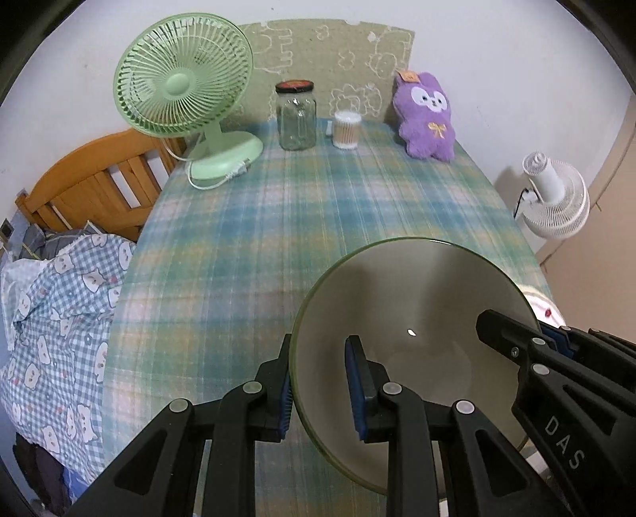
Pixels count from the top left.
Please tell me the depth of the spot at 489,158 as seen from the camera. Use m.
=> 0.58 m.
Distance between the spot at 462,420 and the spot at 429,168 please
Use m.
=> 0.50 m.
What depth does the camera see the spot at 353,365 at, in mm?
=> 95 mm.
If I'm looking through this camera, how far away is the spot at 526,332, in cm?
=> 9 cm.
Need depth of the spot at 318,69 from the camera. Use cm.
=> 39 cm.
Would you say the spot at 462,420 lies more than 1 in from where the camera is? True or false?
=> True.
